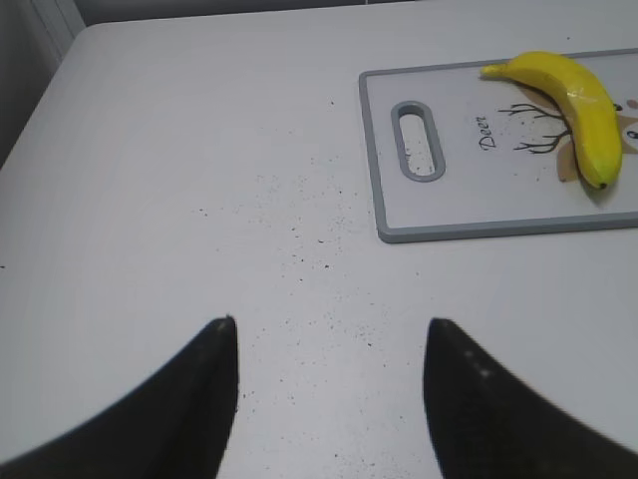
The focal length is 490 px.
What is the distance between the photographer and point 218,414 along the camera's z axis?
0.10m

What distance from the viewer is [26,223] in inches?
17.02

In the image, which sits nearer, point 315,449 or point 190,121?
point 315,449

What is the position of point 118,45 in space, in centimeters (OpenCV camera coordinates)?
(-24.4, -21.5, 60.0)

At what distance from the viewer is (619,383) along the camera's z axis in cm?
31.4

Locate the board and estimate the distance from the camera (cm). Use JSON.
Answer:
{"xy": [478, 226], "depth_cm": 38.8}

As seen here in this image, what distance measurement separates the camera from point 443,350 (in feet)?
0.33

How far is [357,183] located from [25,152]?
0.33 m

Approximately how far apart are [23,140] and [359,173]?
1.131 feet

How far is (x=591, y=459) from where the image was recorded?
2.55 inches

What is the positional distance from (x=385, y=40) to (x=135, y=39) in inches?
12.02

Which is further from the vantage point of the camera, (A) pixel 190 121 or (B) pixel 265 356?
(A) pixel 190 121

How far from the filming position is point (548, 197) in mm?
402

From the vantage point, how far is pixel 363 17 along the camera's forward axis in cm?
60.1

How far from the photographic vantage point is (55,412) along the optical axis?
328mm

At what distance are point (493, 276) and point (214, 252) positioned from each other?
218 millimetres

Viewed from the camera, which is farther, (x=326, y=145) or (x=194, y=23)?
(x=194, y=23)

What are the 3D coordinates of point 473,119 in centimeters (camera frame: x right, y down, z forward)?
(14.6, -9.8, 46.6)
